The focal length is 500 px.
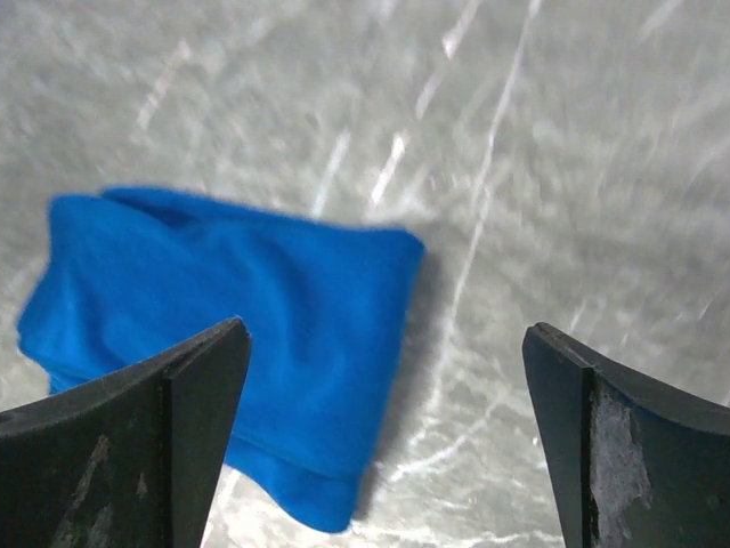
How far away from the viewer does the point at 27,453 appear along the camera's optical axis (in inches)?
2.61

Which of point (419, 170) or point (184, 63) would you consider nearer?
point (419, 170)

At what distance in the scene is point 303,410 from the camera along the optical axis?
28.6 centimetres

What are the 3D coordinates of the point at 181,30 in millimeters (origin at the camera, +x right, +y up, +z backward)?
(-150, 200, -416)

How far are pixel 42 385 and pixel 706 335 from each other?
45.0 cm

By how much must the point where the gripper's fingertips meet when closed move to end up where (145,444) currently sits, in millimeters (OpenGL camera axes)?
(-47, -13, 55)

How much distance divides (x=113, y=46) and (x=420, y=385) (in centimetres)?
40.2

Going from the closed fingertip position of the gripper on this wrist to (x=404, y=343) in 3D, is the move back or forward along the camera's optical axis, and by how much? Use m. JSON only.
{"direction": "forward", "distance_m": 0.134}

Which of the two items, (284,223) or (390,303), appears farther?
(284,223)

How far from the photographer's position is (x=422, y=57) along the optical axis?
1.035 feet

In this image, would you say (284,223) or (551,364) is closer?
(551,364)

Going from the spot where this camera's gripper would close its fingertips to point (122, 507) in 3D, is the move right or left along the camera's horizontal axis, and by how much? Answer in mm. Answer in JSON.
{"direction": "left", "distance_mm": 47}

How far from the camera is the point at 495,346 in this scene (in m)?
0.26

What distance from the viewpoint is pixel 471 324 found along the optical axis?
269 mm

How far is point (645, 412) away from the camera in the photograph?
0.07 meters

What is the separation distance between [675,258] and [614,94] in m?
0.10

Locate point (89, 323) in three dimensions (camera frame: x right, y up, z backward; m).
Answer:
(-0.191, -0.035, -0.359)

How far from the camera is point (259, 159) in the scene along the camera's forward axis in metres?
0.35

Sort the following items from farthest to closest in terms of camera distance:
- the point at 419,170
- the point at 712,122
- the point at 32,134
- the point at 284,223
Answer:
the point at 32,134 → the point at 284,223 → the point at 419,170 → the point at 712,122

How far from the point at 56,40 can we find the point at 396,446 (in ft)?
1.61

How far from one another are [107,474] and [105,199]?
34.6 cm

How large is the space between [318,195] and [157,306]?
5.28 inches

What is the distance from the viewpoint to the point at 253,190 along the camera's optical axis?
35.1 cm

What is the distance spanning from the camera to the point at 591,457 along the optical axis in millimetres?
93

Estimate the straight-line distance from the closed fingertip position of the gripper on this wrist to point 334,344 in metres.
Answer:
0.14

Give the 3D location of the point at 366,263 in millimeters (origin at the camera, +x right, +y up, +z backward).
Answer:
(2, 6, -281)

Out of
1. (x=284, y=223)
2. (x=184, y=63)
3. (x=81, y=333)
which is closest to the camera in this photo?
(x=284, y=223)
